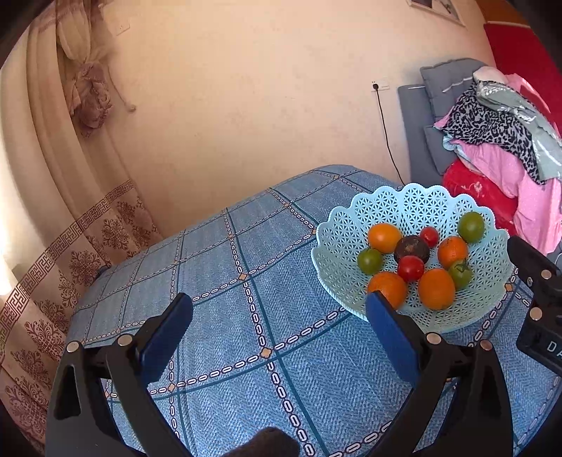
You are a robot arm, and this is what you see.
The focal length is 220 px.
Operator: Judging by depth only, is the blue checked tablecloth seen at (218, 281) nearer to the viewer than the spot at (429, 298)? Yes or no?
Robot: no
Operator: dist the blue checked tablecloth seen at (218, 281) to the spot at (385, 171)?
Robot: about 1375 mm
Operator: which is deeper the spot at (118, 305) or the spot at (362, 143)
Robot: the spot at (362, 143)
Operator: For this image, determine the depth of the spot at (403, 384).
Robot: about 122 mm
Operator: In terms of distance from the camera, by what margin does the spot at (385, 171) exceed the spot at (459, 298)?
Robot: about 1160 mm
